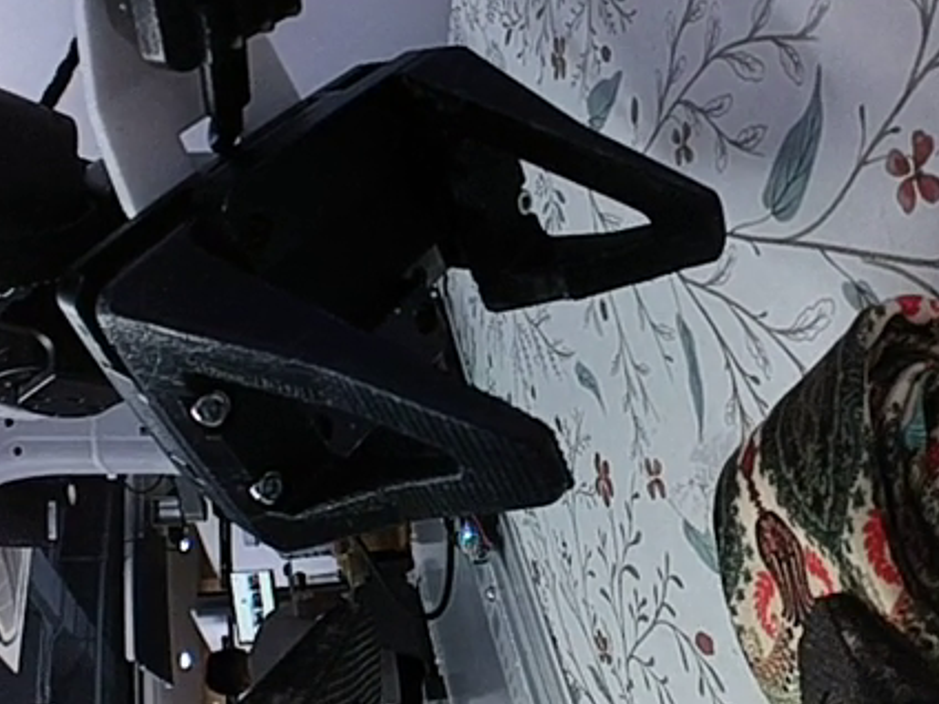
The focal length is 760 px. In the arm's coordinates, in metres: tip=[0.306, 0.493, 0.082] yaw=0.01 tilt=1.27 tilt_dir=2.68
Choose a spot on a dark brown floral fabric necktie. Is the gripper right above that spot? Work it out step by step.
Dark brown floral fabric necktie: pixel (917, 483)
Going straight down, the gripper lands at: (768, 592)
Gap right in the picture ≈ 0.021 m
Gap up in the picture ≈ 0.022 m
Picture right, in the arm's axes = (cos(yaw), sin(yaw)) = (cos(0.01), sin(0.01)) = (1.000, 0.010)
Picture up, in the arm's axes = (-sin(yaw), cos(yaw)) = (-0.010, 1.000)
Move = gap right * picture right + gap up * picture up = 0.021 * (1.000, 0.010) + 0.022 * (-0.010, 1.000) = (0.021, 0.022) m
Goal = tip + move = (0.306, 0.493) + (0.021, 0.022) = (0.327, 0.515) m
Distance to move = sqrt(0.021^2 + 0.022^2) = 0.030 m
Lined up (within 0.02 m)? 0.030 >= 0.02, so no
